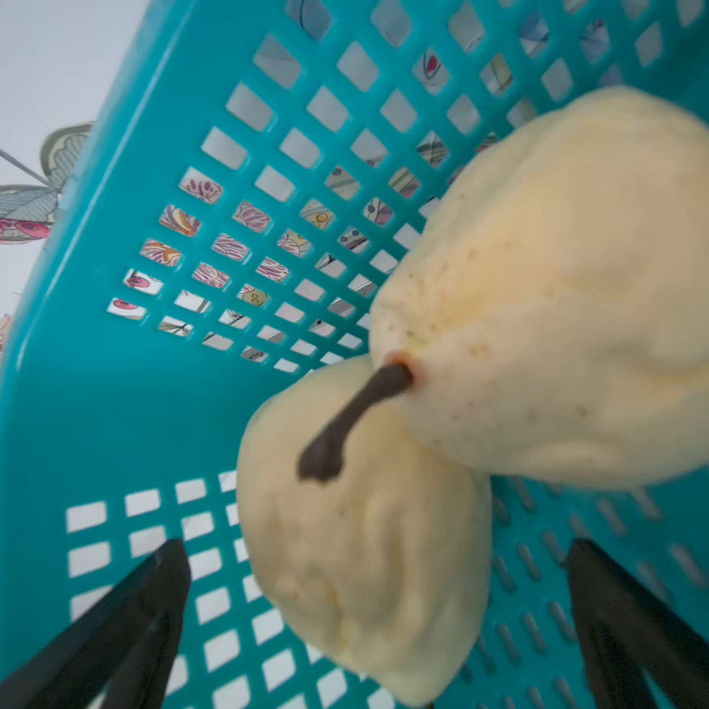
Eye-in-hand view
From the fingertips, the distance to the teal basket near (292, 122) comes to 9.8 cm.
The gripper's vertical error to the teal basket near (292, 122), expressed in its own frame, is 8.9 cm up.
